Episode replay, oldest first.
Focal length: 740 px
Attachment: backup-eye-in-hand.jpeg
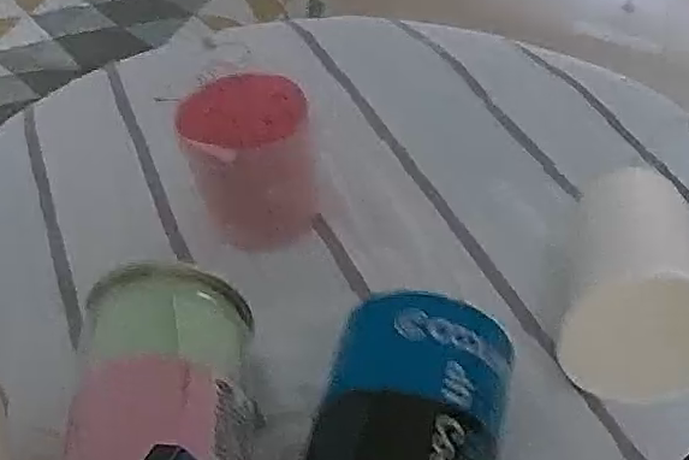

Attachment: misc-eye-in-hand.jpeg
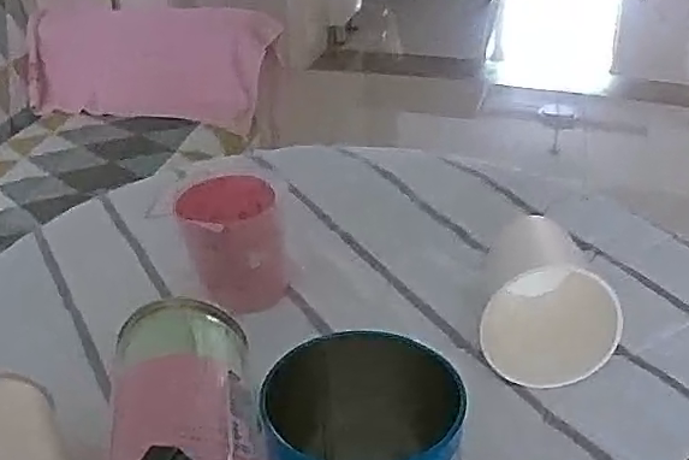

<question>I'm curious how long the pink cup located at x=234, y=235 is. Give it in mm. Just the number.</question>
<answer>86</answer>
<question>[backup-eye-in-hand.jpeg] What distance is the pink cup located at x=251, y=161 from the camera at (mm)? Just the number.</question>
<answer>292</answer>
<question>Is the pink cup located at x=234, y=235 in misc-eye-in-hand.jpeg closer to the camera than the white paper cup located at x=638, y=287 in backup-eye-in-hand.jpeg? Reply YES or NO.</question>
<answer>NO</answer>
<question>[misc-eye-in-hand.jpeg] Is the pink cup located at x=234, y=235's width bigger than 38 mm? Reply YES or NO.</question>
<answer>YES</answer>
